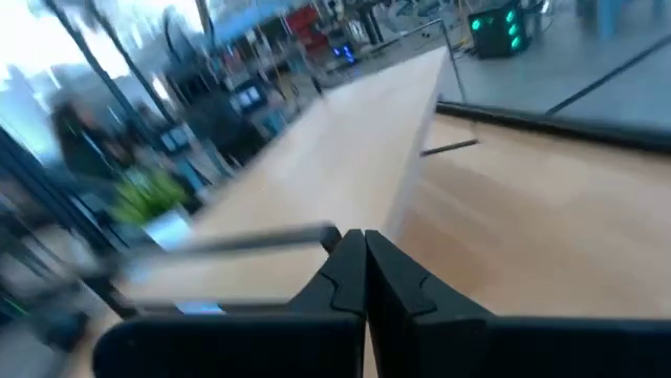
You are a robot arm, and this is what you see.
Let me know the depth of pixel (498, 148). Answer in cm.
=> The camera is separated from pixel (498, 148) by 45.7 cm.
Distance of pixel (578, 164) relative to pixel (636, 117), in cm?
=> In the real scene, pixel (636, 117) and pixel (578, 164) are separated by 181.2 cm, point to point.
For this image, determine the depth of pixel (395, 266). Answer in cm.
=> Looking through the camera, pixel (395, 266) is about 8.0 cm away.
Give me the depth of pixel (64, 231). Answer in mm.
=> From where the picture was taken, pixel (64, 231) is about 679 mm away.
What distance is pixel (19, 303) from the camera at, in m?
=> Measured from the camera, pixel (19, 303) is 0.709 m away.
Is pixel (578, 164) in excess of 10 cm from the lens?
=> yep
